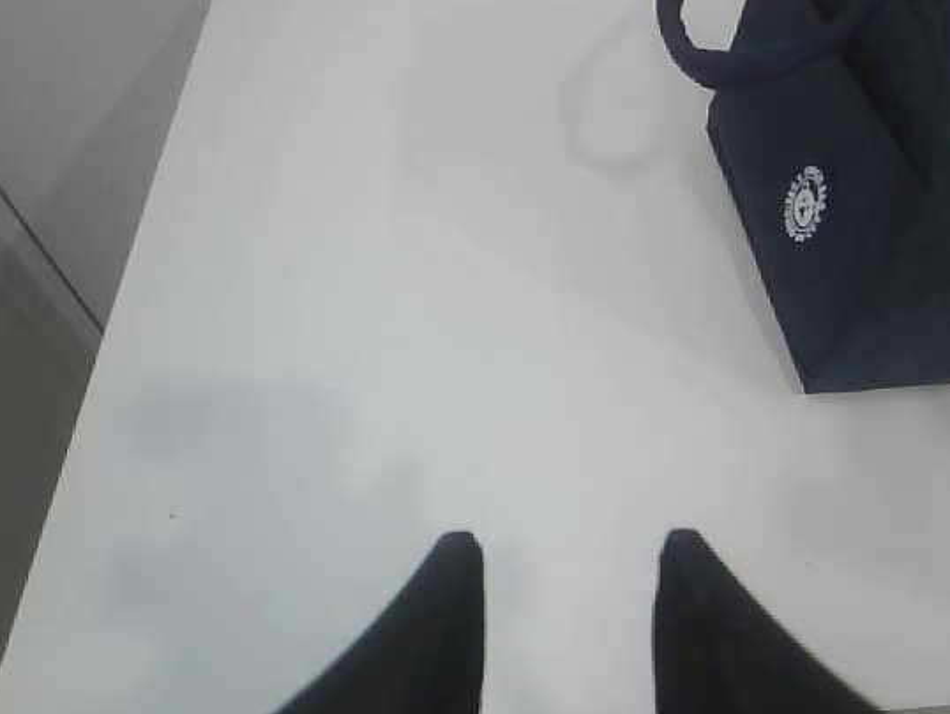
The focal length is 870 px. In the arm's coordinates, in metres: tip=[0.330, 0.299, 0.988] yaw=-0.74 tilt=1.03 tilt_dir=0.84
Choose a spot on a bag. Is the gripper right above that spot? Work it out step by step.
Bag: at (904, 179)
Going straight down, the gripper lands: below the image
Error right in the image ~ 0.125 m
Error up in the image ~ 0.205 m
Image right, in the arm's axes = (cos(yaw), sin(yaw)) = (cos(-0.74), sin(-0.74)) = (0.738, -0.674)
Image up, in the arm's axes = (-sin(yaw), cos(yaw)) = (0.674, 0.738)
Move = error right * image right + error up * image up = 0.125 * (0.738, -0.674) + 0.205 * (0.674, 0.738) = (0.230, 0.067) m
New position = tip + move = (0.330, 0.299) + (0.230, 0.067) = (0.560, 0.366) m
Length of the move = sqrt(0.230**2 + 0.067**2) = 0.240 m
Lined up (within 0.02 m)? 0.240 >= 0.02, so no
